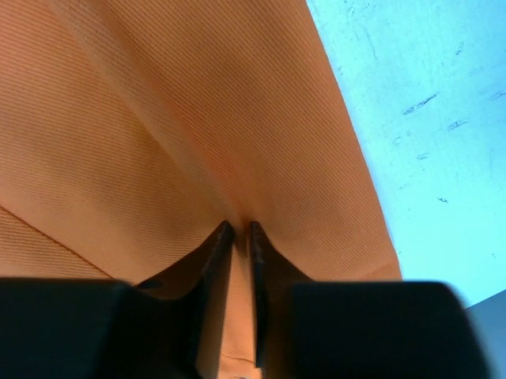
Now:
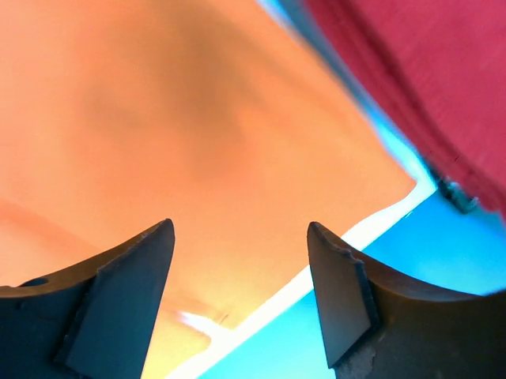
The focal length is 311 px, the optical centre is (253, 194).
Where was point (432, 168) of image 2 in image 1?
out of view
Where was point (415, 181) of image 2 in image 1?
out of view
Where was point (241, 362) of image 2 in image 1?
out of view
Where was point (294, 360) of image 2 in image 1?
out of view
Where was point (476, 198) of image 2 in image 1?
out of view
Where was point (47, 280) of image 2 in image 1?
on the gripper
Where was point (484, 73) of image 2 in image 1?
out of view
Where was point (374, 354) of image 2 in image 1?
on the gripper
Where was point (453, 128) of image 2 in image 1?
out of view
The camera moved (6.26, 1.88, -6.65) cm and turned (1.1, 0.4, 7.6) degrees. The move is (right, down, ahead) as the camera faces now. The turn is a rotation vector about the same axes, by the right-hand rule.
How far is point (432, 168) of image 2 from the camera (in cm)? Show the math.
Match in image 1: out of view, so can't triangulate
Depth by eye ≈ 27.1 cm
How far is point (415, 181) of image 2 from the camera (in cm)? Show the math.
Match in image 1: out of view, so can't triangulate
Depth by eye ≈ 27.5 cm
